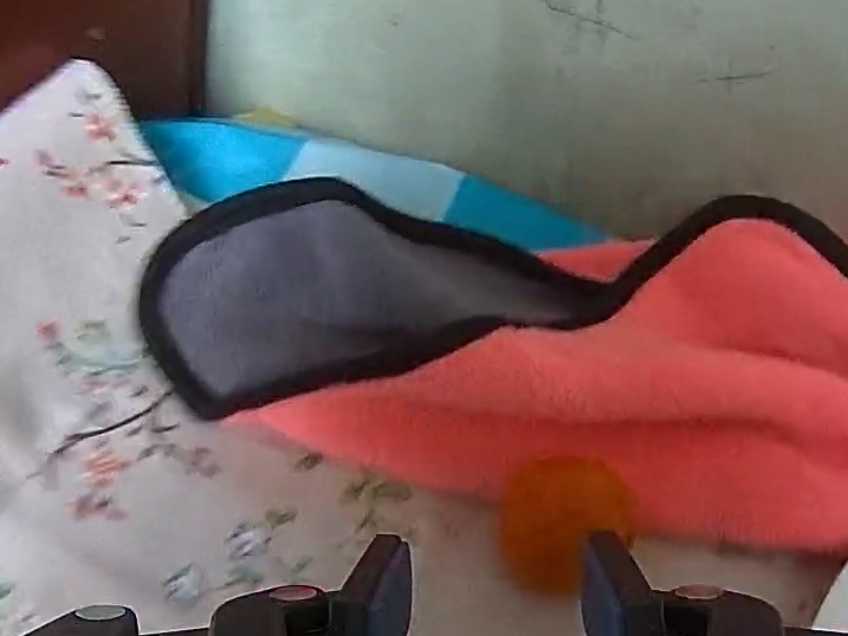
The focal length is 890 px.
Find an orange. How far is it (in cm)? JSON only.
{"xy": [555, 505], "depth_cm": 20.0}
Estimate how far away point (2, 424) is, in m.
0.190
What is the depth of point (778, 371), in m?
0.217
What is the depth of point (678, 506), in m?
0.216
